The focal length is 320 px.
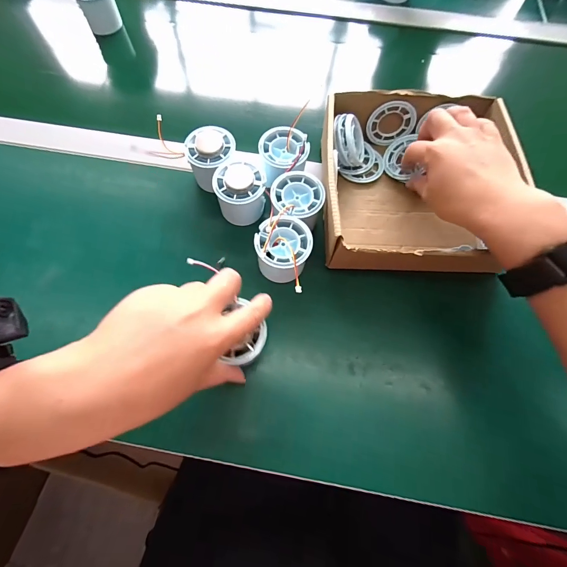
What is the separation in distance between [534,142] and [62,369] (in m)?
1.329

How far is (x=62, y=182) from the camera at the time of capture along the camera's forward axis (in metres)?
0.375

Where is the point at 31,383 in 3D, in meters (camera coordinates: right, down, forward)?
(-0.145, 0.056, 0.185)

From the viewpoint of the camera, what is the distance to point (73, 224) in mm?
360

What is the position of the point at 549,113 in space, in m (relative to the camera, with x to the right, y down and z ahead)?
(0.781, -0.504, 0.949)

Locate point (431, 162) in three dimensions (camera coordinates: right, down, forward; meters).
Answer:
(0.139, -0.117, 0.305)

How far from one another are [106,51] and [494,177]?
62.4cm

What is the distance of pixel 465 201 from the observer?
0.278 m

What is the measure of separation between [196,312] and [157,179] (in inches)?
9.32

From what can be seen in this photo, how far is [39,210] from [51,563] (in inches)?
37.19

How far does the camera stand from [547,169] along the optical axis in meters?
0.987

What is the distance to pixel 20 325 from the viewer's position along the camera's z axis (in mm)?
209

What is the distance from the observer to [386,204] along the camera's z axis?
15.35 inches

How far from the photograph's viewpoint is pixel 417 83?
95.5 cm

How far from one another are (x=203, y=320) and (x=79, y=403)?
82 mm

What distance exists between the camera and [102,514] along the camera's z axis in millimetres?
878

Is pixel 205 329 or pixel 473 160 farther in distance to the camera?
pixel 473 160

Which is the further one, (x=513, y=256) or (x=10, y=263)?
(x=10, y=263)

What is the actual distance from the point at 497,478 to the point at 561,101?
3.546 ft

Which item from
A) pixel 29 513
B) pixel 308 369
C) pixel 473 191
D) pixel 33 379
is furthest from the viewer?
pixel 29 513

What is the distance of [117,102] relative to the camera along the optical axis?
1030 mm

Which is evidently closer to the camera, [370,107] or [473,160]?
[473,160]

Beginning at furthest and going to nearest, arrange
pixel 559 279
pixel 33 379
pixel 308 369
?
pixel 308 369
pixel 559 279
pixel 33 379
